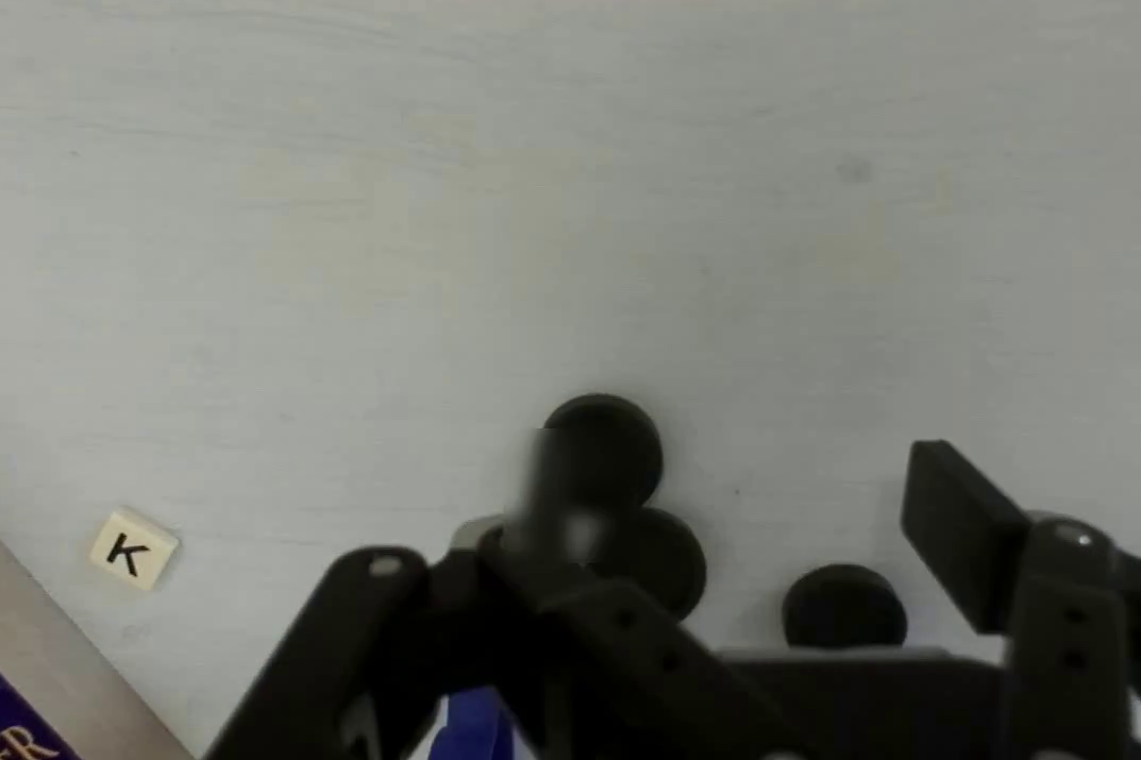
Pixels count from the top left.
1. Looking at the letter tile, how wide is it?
About 20 mm.
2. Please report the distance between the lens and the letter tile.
About 215 mm.
